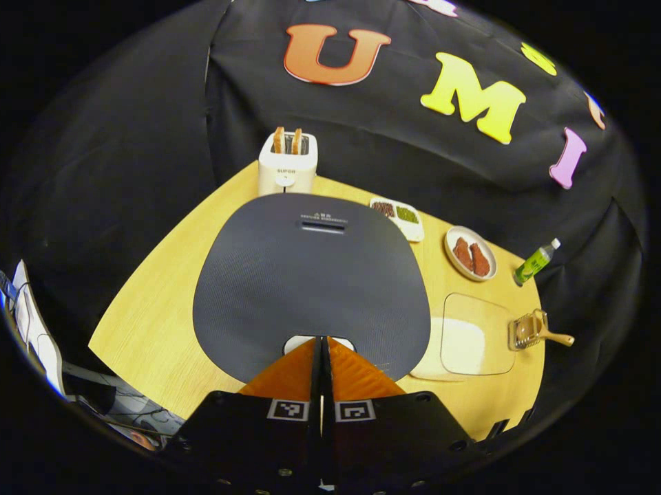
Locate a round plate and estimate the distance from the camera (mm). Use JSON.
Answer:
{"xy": [470, 253], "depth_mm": 504}

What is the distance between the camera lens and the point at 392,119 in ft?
1.71

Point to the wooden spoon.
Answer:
[553,337]

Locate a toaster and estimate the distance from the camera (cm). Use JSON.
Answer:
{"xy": [288, 163], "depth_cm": 37.9}

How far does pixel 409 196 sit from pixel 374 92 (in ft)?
1.34

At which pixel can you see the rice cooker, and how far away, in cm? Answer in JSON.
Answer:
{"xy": [310, 282], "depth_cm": 17.7}

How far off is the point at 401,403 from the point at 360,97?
0.70 meters

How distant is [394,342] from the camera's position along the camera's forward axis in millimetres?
153

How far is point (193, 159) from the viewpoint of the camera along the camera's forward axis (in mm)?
636

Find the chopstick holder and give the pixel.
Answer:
[524, 331]

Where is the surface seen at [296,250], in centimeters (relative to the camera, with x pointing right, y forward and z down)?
(-3.1, 19.5, 0.3)

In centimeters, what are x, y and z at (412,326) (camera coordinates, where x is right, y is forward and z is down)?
(6.8, 16.2, 7.5)

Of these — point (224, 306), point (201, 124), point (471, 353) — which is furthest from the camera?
point (201, 124)

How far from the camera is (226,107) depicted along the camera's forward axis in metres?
0.54

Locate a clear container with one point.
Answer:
[465,337]

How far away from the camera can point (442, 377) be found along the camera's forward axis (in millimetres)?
282

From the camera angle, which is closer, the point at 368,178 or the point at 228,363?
the point at 228,363

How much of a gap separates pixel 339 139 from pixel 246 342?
0.65 metres

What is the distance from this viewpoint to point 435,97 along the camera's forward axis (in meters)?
0.44

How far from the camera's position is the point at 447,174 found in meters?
0.61

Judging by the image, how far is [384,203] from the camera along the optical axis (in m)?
0.58

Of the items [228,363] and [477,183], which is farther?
[477,183]

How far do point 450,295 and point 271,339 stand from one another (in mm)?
409
